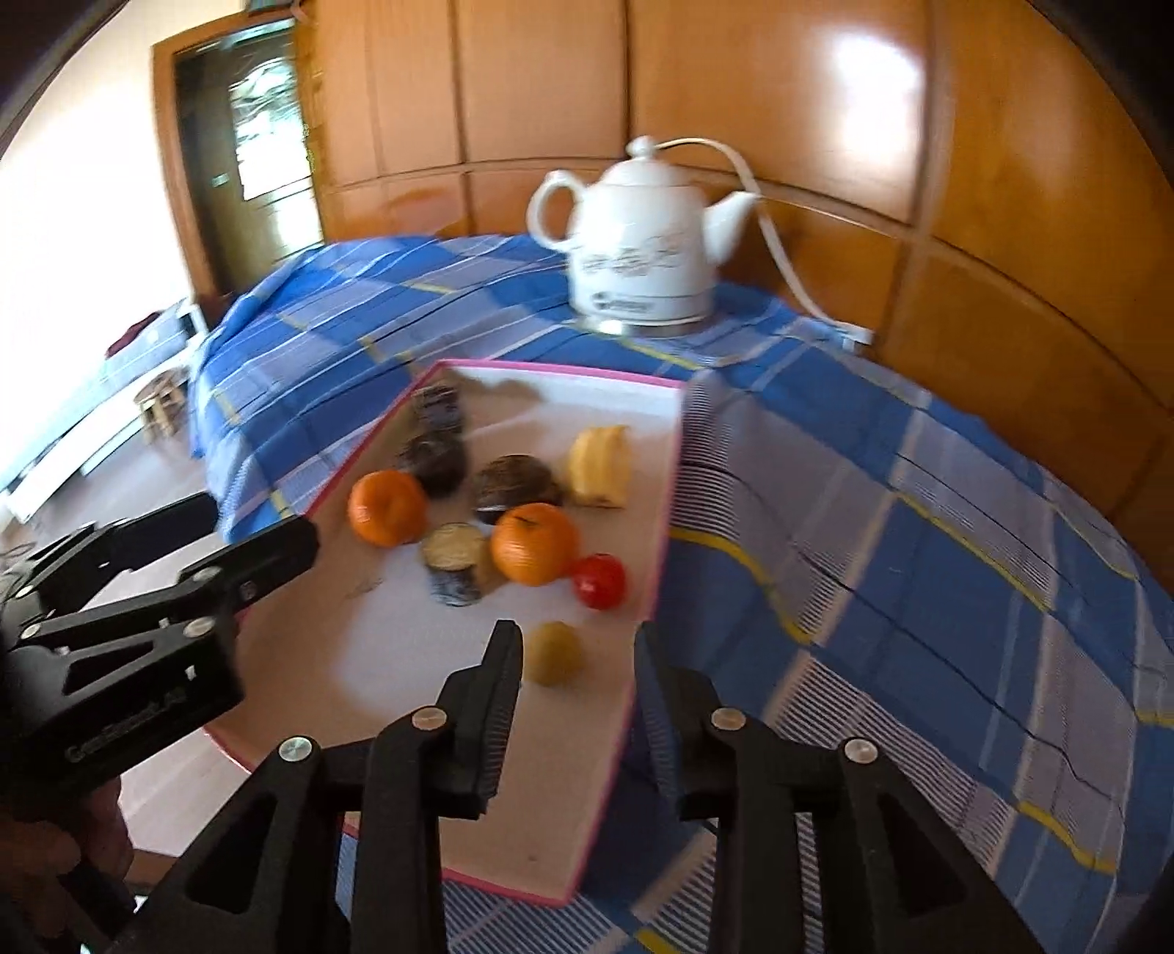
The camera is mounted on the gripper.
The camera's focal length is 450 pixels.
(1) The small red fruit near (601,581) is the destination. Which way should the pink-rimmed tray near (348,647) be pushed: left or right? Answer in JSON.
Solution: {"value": "right"}
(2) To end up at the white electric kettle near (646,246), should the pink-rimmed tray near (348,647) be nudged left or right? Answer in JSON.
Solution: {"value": "right"}
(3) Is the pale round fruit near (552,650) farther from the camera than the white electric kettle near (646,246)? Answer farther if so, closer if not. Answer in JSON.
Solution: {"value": "closer"}
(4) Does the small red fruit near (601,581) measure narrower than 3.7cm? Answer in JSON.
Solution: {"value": true}
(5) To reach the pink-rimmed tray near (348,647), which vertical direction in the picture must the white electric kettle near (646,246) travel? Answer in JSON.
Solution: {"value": "down"}
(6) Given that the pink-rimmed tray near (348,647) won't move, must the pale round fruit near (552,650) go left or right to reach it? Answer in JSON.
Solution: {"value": "left"}
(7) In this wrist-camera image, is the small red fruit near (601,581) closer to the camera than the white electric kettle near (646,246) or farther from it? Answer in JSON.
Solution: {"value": "closer"}
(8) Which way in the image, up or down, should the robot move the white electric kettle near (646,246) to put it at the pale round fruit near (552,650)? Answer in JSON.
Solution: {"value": "down"}
